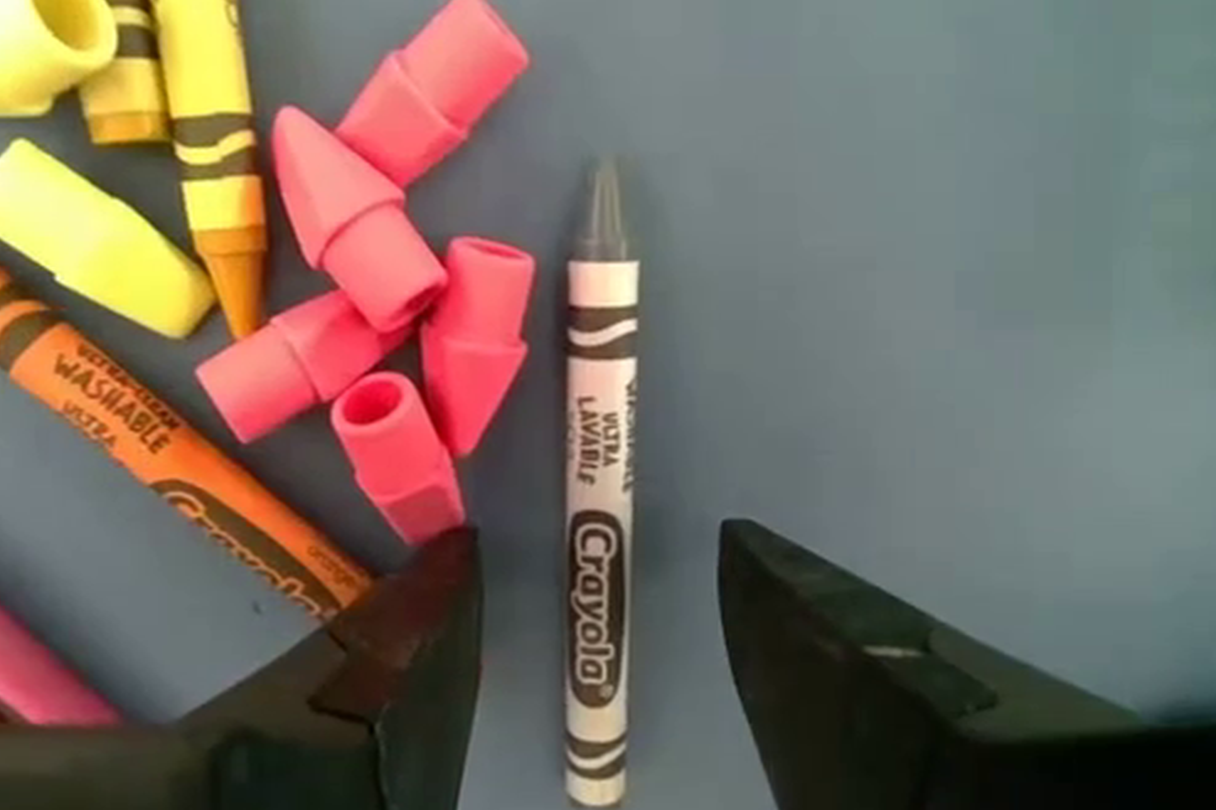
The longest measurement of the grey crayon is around 3.4 inches.
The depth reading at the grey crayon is 4.0 inches.
